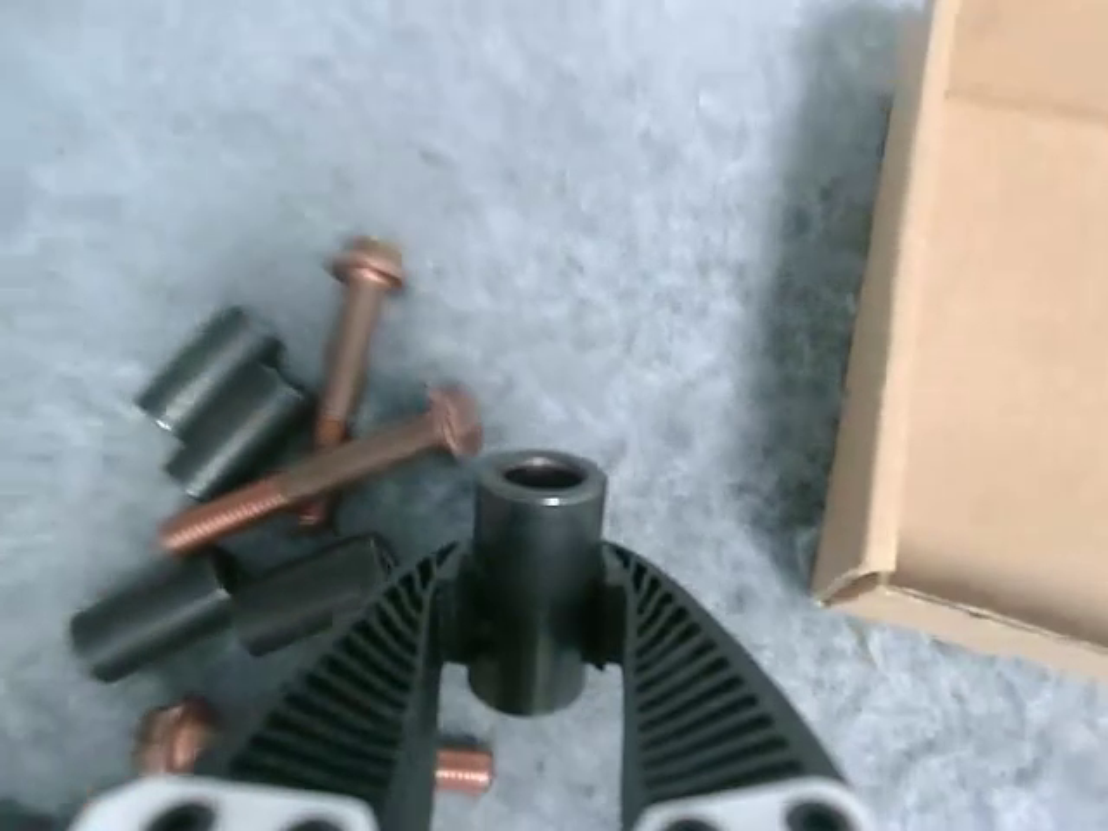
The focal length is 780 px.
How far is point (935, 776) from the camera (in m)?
0.163
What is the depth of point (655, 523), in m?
0.184
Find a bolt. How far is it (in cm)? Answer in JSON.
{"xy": [447, 425], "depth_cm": 18.1}
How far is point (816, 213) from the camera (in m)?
0.210
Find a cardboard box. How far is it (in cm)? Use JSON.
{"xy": [966, 523], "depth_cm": 18.0}
